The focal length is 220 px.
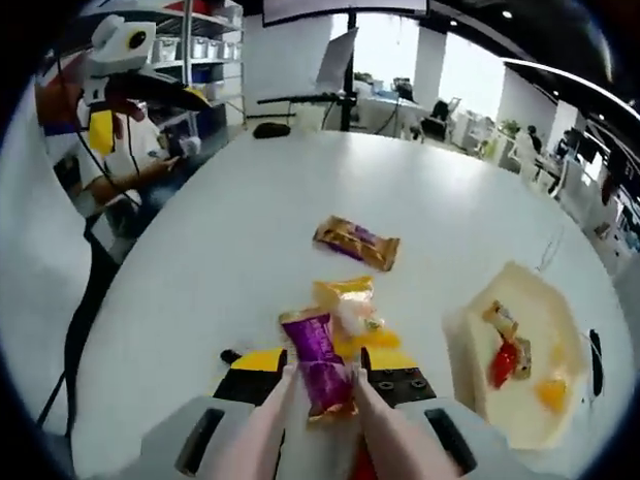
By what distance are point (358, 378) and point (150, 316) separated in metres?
0.19

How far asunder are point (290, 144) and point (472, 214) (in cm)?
40.7

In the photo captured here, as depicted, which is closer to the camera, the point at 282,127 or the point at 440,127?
the point at 282,127

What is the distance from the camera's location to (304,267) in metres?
0.21

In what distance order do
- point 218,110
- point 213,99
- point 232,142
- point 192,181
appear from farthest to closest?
point 218,110, point 213,99, point 232,142, point 192,181

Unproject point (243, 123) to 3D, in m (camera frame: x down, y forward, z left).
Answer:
(-2.100, 3.353, 1.386)

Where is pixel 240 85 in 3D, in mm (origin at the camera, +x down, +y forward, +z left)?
(-2619, 2824, 1360)

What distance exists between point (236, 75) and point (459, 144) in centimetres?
427.8

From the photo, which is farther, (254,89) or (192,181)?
(254,89)

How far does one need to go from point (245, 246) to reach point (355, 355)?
0.513 ft

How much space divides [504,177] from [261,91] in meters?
4.01

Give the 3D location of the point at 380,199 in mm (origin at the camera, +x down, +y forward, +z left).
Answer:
(-59, 305, -87)

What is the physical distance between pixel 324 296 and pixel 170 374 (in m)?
0.15

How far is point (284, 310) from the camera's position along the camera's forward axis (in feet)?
0.57

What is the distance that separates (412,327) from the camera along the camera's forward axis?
0.16 meters

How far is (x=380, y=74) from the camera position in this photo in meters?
3.40

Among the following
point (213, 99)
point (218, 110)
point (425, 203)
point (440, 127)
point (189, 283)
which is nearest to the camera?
point (189, 283)

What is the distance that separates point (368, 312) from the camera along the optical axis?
15.4 centimetres

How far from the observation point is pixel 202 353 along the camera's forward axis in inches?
5.40

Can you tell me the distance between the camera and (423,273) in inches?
8.17

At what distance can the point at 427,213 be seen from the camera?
0.29 metres

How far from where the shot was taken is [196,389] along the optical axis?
0.11 metres

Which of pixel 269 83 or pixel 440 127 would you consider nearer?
pixel 440 127
